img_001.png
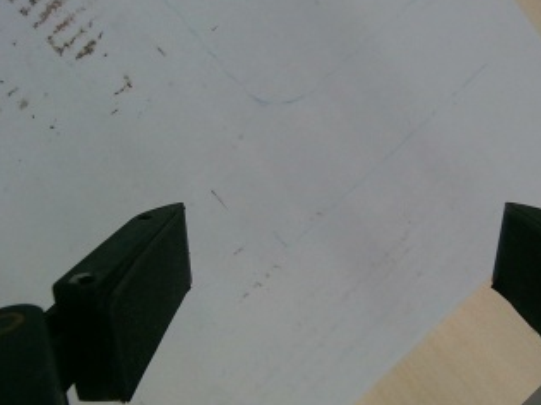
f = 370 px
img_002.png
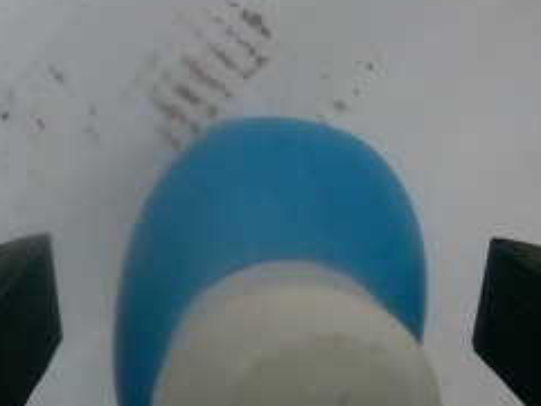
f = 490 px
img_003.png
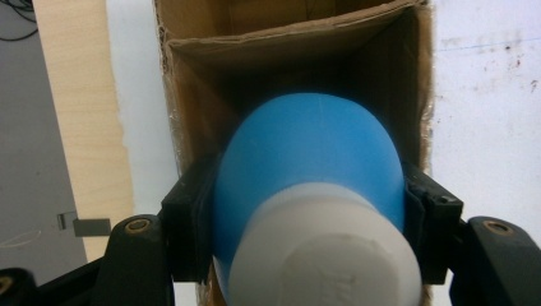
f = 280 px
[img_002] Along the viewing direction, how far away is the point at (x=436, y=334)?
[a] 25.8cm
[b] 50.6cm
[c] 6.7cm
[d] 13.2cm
a
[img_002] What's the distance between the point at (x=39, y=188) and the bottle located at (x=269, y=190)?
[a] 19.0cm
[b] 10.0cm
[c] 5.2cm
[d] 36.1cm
a
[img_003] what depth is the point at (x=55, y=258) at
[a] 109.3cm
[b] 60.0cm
a
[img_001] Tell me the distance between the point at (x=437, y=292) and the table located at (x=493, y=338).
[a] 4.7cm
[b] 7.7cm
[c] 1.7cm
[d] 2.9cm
b
